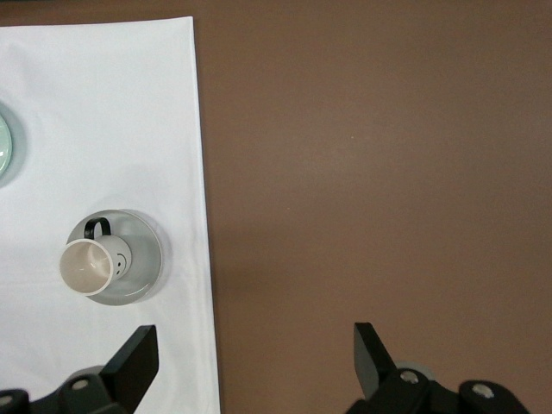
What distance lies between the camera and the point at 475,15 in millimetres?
606

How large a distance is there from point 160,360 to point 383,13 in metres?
0.786

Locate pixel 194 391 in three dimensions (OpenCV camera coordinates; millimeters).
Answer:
(-166, 362, 656)

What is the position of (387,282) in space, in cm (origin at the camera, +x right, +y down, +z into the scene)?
(21.0, 14.2, 63.8)

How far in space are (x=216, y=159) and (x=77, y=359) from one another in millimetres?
484

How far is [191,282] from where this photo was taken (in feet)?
2.107

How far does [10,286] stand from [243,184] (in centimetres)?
50.1

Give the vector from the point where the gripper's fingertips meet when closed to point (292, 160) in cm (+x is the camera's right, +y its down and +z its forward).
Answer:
(3.8, -14.9, 46.3)

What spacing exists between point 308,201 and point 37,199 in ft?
1.707

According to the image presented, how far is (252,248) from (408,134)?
1.193 ft

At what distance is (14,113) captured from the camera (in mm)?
626

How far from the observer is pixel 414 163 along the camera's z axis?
2.047ft

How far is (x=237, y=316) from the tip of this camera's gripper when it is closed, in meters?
0.509

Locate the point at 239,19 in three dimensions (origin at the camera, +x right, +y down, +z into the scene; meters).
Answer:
(-0.072, -0.349, 0.612)

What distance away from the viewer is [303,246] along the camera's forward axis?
2.087 ft

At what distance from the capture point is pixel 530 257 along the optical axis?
0.632 m

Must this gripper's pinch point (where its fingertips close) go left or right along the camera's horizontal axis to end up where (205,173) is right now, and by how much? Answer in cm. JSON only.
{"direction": "left", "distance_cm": 12.6}

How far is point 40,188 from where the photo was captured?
0.635 meters

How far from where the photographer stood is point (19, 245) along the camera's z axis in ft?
2.109

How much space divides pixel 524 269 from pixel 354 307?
1.094 feet

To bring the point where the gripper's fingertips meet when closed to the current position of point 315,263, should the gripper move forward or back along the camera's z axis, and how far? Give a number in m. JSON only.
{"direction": "forward", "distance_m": 0.474}

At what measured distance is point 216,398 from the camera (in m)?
0.656
